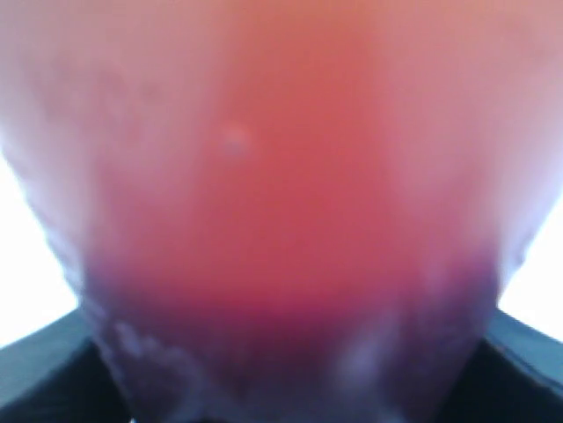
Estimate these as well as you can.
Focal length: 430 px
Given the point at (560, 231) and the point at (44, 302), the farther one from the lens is the point at (560, 231).
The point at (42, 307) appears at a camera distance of 14 centimetres.
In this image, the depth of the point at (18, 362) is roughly 7 centimetres.
